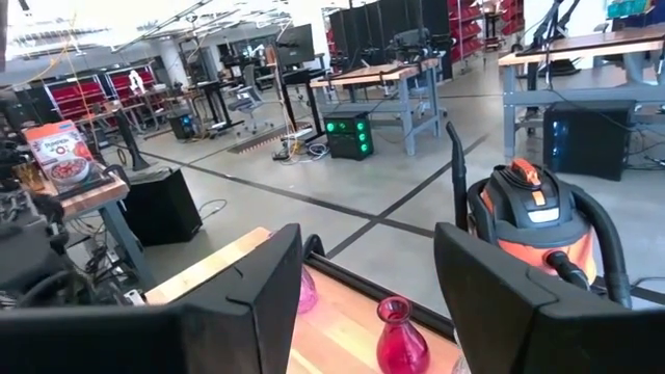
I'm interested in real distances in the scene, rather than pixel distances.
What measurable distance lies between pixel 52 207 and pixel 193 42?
5.569 metres

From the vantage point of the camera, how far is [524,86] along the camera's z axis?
9.759ft

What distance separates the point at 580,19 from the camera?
8.964ft

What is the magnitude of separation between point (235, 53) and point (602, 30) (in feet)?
15.461

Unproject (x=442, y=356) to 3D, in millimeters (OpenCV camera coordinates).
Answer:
(150, 231, 453)

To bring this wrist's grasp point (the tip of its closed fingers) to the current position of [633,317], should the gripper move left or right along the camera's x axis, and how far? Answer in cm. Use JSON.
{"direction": "right", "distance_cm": 2.9}

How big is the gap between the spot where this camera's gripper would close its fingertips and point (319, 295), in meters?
0.540

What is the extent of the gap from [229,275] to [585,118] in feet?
9.227

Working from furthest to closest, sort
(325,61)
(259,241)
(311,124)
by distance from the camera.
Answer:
(311,124) > (325,61) > (259,241)

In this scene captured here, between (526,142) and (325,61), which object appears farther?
(325,61)

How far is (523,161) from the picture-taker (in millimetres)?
1385

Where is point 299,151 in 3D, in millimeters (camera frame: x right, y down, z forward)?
(-404, -441, 4369)

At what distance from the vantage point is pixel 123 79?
538.1 centimetres

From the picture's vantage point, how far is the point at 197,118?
600.9 cm

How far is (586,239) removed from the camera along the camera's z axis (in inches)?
48.74

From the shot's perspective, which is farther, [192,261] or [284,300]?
[192,261]

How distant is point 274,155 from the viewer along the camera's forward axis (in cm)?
440.7

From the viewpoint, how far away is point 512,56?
253.7cm

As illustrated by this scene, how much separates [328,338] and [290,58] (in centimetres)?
361.3

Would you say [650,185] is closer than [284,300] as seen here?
No

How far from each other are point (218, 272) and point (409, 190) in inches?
87.91

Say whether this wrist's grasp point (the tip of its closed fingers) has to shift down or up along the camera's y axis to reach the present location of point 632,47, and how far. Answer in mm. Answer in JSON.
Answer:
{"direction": "up", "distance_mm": 875}

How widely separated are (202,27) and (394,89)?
3.344 meters

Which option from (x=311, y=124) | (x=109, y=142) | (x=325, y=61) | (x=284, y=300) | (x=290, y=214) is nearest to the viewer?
(x=284, y=300)

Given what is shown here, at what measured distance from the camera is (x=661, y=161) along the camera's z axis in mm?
2260

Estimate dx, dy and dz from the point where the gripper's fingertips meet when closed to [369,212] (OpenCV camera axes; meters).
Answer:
(0.282, 0.189, 2.490)

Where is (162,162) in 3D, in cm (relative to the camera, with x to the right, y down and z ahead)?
(-254.1, -34.3, 507.8)
